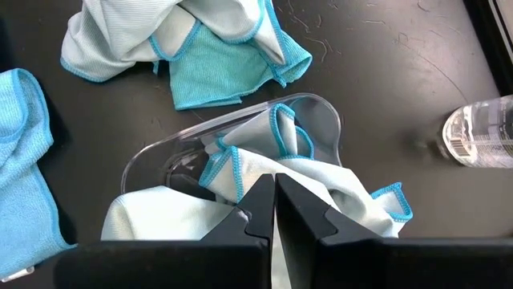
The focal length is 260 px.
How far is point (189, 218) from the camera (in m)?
0.198
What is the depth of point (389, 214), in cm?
20.7
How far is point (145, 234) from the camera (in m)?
0.170
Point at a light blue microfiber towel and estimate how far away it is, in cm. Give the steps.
Pixel: (33, 242)
Opposite edges: (35, 79), (35, 263)
Size in the image = 263 − 79 = 184 px
True size ≈ 17.4 cm
Depth = focal length × true size / size in the image = 260 × 17.4 / 184 = 24.6 cm
